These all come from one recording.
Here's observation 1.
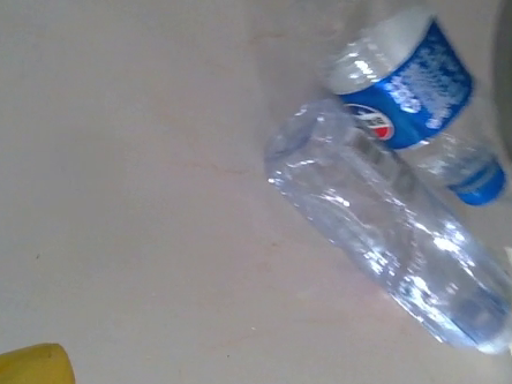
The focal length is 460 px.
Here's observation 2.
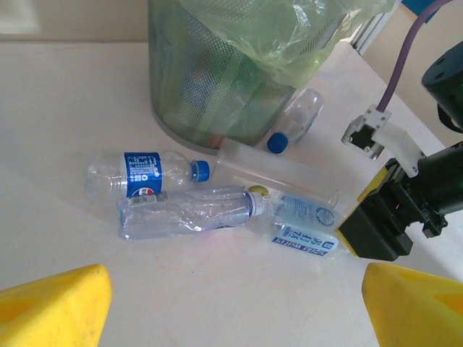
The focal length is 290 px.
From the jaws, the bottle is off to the left as seen in the photo.
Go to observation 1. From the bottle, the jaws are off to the left as seen in the photo.
